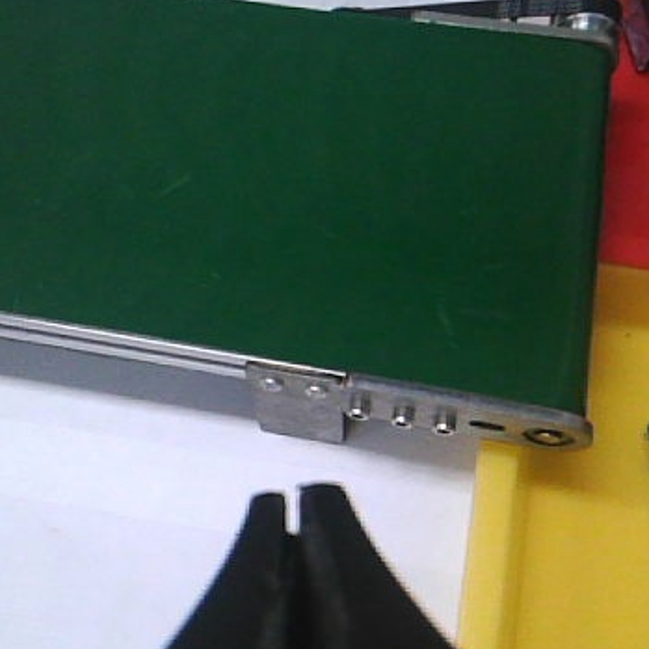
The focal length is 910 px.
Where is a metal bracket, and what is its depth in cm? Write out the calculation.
Position in the image: (298, 398)
Edge pixels: (252, 394), (342, 409)
Span in pixels = √((342 − 252)² + (409 − 394)²) = 91 px
Actual span ≈ 3.3 cm
Distance from the camera = focal length × actual span ÷ span in pixels = 910 × 3.3 ÷ 91 = 33.0 cm
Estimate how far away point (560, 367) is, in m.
0.297
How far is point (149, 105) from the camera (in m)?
0.346
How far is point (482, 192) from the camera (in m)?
0.325
